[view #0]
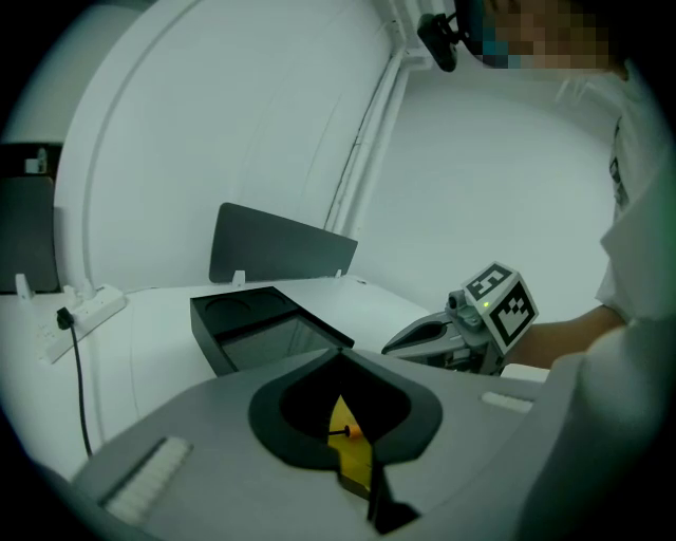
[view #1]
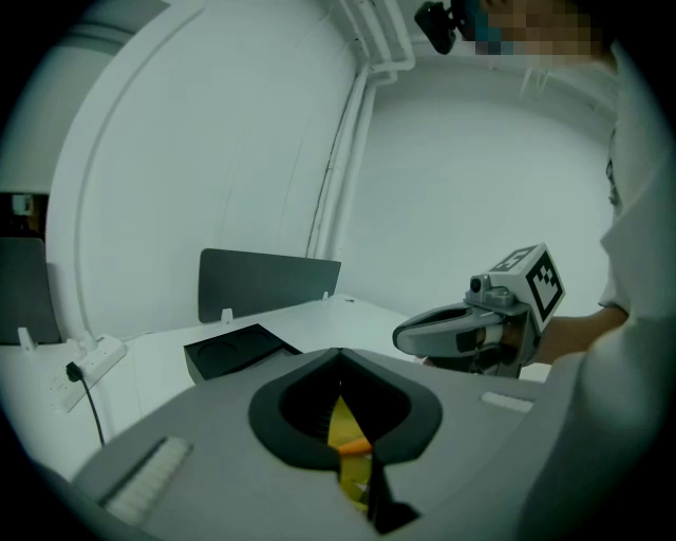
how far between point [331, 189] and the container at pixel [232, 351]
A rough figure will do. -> 0.89 metres
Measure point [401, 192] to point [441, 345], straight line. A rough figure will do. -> 1.14 metres
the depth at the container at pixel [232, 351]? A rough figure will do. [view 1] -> 0.27 metres
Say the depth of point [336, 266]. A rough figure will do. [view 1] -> 1.00 metres
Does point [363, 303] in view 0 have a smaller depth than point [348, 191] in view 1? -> Yes
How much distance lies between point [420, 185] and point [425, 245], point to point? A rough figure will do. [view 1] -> 0.42 metres
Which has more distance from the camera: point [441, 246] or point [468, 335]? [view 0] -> Point [441, 246]
